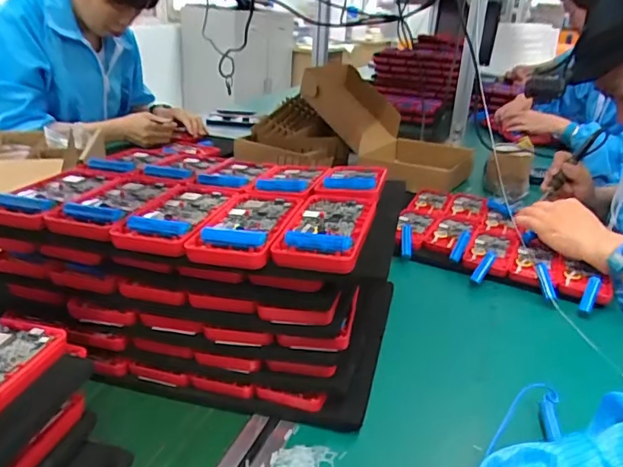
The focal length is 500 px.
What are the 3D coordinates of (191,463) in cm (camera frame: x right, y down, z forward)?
(-9.7, 18.7, 41.0)

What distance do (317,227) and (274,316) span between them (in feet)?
0.26

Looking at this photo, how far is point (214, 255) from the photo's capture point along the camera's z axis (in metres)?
0.37

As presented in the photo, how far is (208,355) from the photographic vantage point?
1.445 feet

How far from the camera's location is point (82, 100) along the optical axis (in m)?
1.28

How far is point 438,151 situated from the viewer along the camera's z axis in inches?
48.06

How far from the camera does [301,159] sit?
1.07 m

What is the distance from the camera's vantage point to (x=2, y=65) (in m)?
1.12

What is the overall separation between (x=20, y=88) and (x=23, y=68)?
0.05 metres

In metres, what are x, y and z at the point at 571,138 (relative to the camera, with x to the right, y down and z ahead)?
(0.730, -0.266, 1.386)

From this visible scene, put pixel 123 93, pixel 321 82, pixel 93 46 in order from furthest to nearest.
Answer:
1. pixel 123 93
2. pixel 93 46
3. pixel 321 82

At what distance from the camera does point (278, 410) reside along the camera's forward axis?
436 mm

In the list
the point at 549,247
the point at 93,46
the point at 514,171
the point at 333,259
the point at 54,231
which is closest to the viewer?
the point at 333,259

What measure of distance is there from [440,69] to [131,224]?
5.693 feet

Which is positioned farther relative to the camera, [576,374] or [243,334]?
[576,374]

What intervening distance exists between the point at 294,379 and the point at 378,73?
1.72 metres

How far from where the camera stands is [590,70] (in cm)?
65.8

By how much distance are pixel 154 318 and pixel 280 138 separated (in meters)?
0.72

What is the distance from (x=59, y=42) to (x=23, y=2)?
0.327ft

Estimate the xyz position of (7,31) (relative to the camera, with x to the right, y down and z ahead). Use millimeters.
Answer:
(-656, -436, 1099)

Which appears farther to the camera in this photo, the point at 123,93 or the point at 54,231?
the point at 123,93

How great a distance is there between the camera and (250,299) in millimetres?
405

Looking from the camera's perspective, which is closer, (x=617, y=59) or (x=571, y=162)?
(x=617, y=59)
